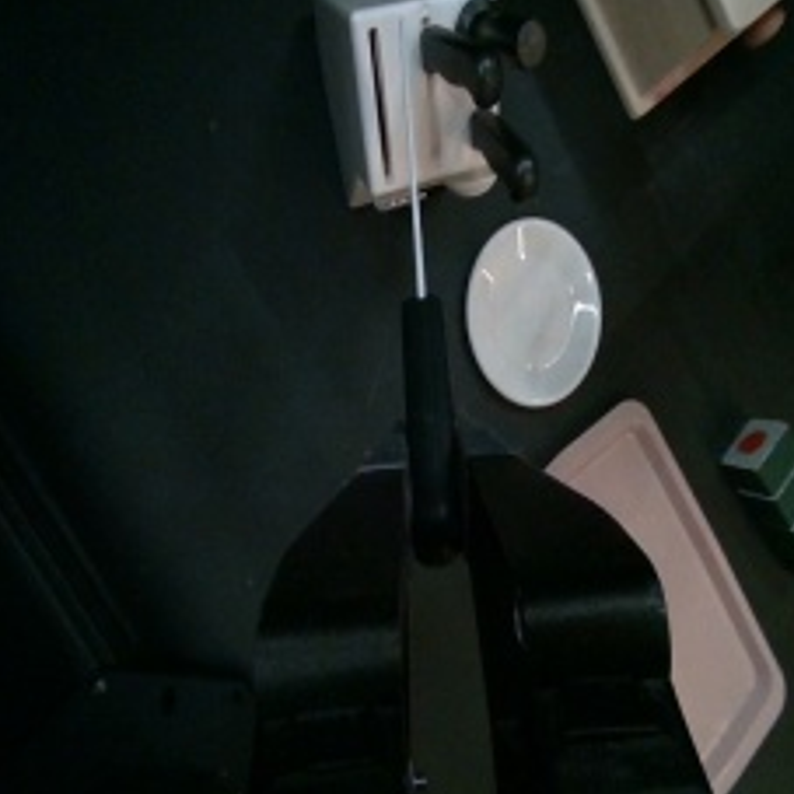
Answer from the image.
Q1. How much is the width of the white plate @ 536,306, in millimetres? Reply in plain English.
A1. The white plate @ 536,306 is approximately 93 millimetres in width.

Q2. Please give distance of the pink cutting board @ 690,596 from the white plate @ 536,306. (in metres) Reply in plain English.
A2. From the pink cutting board @ 690,596 to the white plate @ 536,306 it is 0.192 metres.

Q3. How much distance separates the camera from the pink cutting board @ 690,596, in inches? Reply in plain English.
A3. The camera sees the pink cutting board @ 690,596 at a depth of 15.3 inches.

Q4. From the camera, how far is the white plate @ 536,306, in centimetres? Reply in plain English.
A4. From the lens, the white plate @ 536,306 is about 37.4 centimetres away.

